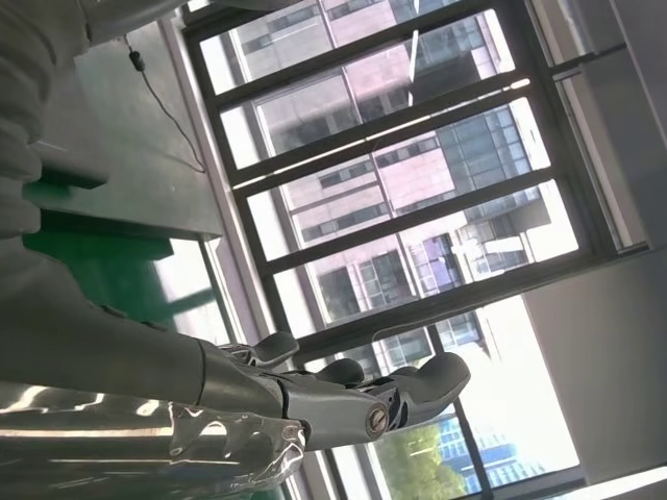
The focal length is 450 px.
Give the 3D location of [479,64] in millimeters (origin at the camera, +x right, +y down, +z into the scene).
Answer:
(853, -1083, 2589)

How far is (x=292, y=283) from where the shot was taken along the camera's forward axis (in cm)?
286.8

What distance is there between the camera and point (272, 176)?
2883mm

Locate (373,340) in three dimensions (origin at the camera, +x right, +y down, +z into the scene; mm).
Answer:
(248, 553, 2742)

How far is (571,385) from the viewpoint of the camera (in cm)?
247.4

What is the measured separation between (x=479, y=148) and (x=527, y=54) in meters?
0.578

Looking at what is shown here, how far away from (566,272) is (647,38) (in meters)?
1.232

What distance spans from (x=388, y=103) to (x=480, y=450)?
220.8 centimetres

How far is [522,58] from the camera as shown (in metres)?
2.515

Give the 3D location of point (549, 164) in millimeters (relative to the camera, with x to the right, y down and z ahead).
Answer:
(1223, -486, 2496)

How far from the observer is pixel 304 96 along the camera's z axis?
2.839 m

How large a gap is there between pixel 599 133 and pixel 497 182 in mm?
593

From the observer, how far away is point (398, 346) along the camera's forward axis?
277.1 cm

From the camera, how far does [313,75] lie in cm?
281.6

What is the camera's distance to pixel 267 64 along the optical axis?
2888 mm

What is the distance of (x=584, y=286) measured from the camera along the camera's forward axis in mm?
2452

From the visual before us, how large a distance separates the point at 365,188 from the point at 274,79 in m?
0.898

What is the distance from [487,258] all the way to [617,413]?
3.641 ft
